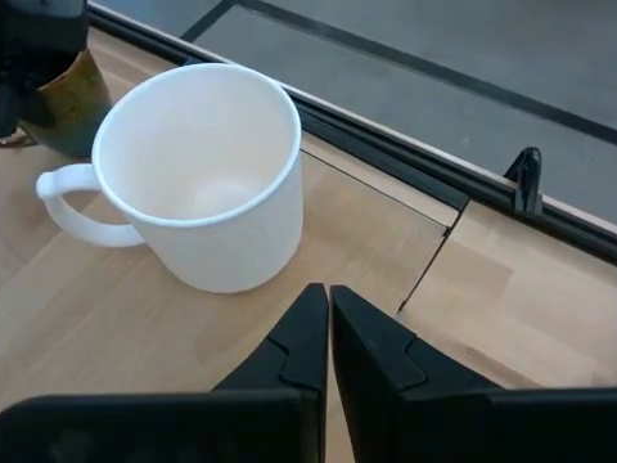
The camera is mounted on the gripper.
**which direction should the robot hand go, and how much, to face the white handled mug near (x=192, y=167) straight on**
Left by 2.7 in and up by 0.3 in.

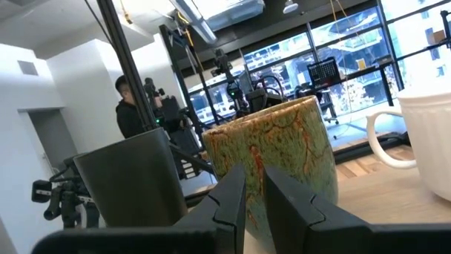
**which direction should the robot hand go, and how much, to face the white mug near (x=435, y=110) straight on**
Right by 5.1 in and up by 0.5 in.

